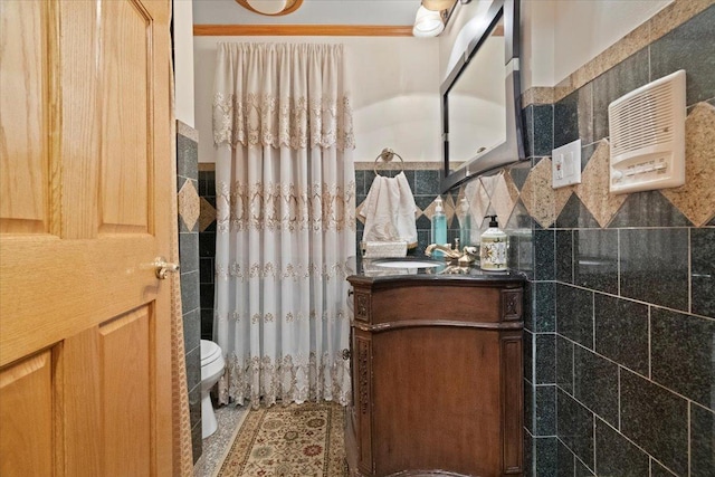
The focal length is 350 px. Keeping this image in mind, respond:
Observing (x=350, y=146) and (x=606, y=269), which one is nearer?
(x=606, y=269)

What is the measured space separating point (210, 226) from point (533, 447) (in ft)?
6.68

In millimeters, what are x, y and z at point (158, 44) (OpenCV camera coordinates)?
(-584, -569, 1028)

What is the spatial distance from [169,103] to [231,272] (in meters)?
1.30

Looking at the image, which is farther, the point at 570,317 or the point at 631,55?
the point at 570,317

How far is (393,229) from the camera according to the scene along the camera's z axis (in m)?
2.12

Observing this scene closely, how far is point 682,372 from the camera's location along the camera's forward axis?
2.40 ft

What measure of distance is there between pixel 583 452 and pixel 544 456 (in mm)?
164

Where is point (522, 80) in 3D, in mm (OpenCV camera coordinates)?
(582, -556, 1240)

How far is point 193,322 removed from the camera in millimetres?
1528

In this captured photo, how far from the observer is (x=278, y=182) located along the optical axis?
221 centimetres

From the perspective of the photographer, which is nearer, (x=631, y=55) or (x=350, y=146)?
(x=631, y=55)

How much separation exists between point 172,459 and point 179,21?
162cm

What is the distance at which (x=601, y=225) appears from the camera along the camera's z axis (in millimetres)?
964

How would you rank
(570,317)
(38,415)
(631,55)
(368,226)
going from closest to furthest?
1. (38,415)
2. (631,55)
3. (570,317)
4. (368,226)

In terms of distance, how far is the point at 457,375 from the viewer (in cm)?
123

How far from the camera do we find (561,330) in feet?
3.74

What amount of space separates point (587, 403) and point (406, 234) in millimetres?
1286

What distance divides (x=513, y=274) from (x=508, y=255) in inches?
4.7

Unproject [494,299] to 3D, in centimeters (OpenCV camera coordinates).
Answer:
(48, 21, 122)

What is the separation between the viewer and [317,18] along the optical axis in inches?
86.2

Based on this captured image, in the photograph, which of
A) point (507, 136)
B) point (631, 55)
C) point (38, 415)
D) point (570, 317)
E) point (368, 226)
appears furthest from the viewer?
point (368, 226)

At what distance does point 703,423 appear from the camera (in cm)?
69
